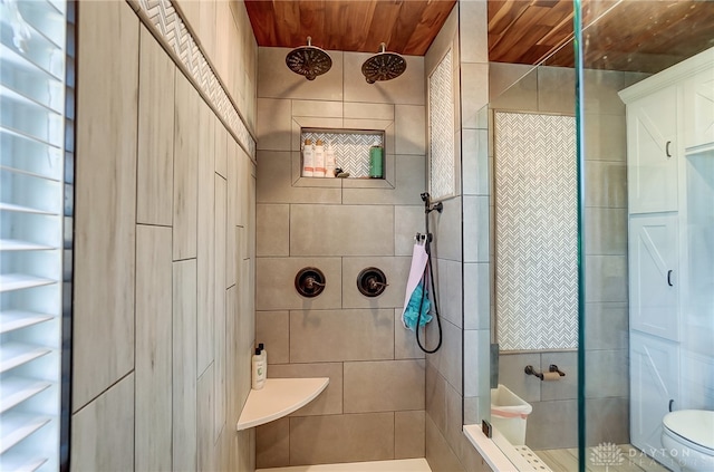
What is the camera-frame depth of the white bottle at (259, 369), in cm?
193.3
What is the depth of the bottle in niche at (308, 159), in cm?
212.5
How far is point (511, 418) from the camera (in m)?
1.567
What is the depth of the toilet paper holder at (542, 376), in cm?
157.0
